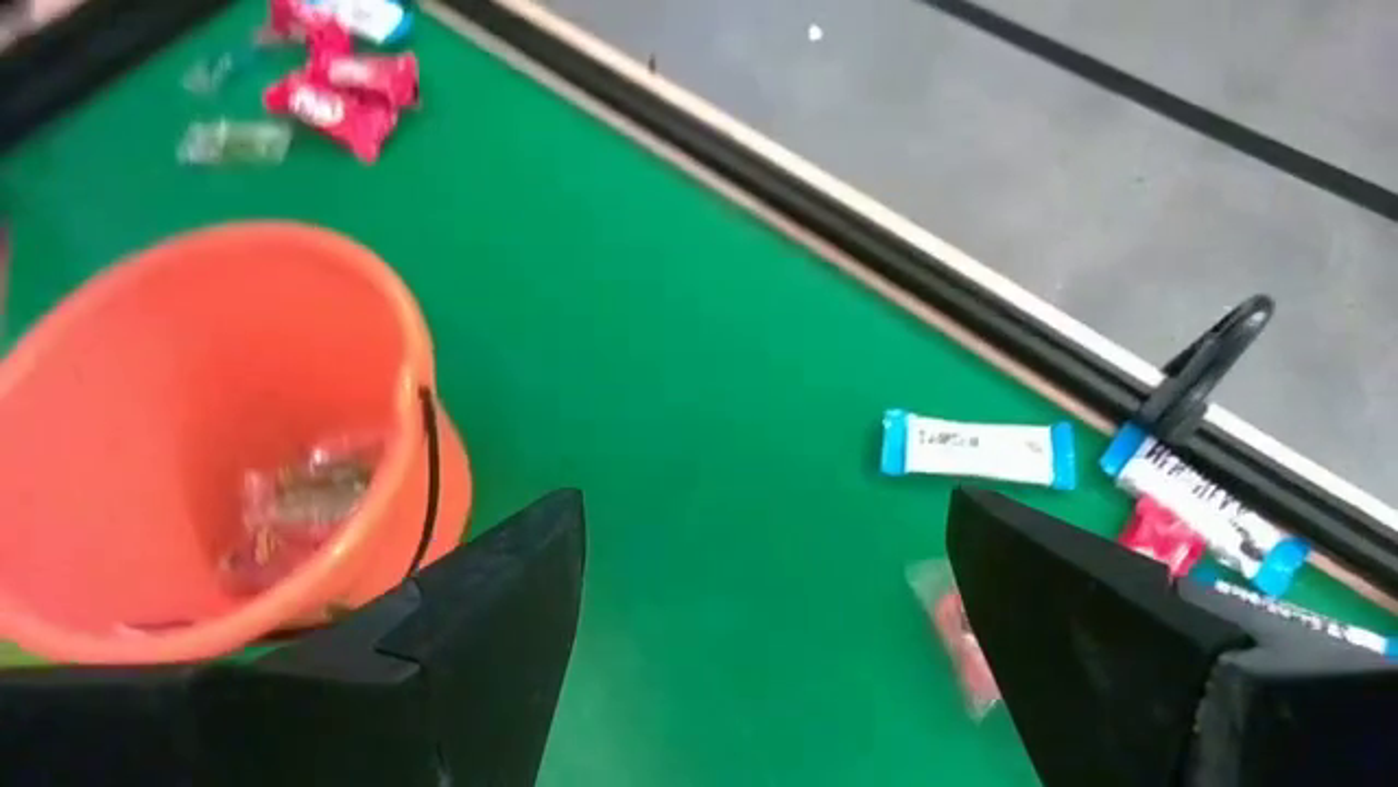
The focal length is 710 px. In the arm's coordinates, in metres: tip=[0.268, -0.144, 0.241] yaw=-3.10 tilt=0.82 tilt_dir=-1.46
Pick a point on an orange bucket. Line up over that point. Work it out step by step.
Orange bucket: pixel (241, 346)
Spot straight below the gripper: (775, 672)
Offset right in the picture ≈ -0.235 m
Offset up in the picture ≈ 0.129 m
Picture right, in the arm's axes = (cos(yaw), sin(yaw)) = (cos(-3.10), sin(-3.10)) = (-0.999, -0.042)
Picture up, in the arm's axes = (-sin(yaw), cos(yaw)) = (0.042, -0.999)
Move = offset right * picture right + offset up * picture up = -0.235 * (-0.999, -0.042) + 0.129 * (0.042, -0.999) = (0.240, -0.119) m
Goal = tip + move = (0.268, -0.144) + (0.240, -0.119) = (0.508, -0.263) m
Length of the move = sqrt(0.240^2 + (-0.119)^2) = 0.268 m
Already lined up (within 0.02 m)? 0.268 >= 0.02, so no
